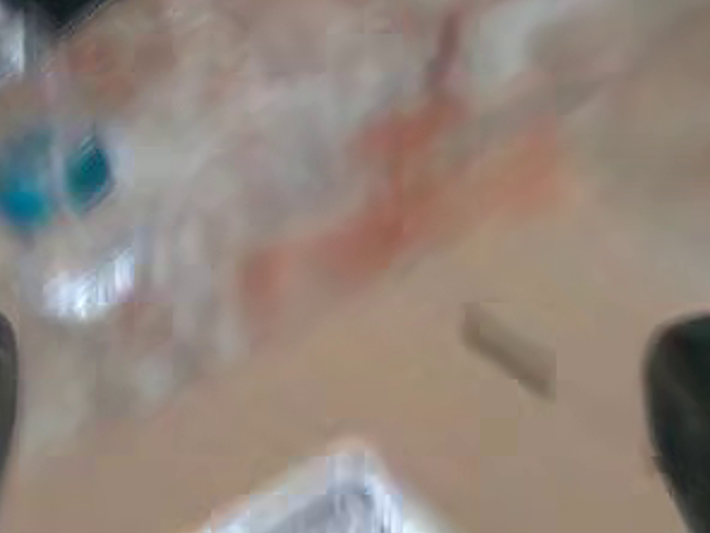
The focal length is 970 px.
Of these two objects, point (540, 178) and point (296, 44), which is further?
point (296, 44)

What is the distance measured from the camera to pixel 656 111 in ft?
1.309

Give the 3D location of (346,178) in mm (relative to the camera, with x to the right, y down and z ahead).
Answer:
(-5, -37, 422)

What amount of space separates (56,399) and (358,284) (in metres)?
0.117

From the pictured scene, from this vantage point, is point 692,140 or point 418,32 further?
point 418,32

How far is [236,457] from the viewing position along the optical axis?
0.272 m

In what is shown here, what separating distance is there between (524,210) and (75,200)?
0.166m

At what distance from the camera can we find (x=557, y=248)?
12.98 inches

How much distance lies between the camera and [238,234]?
40.8cm

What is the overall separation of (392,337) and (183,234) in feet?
0.504

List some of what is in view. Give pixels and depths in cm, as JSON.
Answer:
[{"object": "bottle", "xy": [27, 147], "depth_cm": 34.9}]

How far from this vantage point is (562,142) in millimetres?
397

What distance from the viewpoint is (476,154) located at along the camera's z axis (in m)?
0.409

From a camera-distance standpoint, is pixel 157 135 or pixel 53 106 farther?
pixel 157 135

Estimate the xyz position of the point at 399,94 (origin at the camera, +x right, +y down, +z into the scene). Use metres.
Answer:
(0.020, -0.081, 0.476)

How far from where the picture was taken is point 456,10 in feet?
1.785

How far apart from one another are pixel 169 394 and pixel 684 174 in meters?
0.195

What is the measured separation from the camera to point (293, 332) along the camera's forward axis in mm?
315
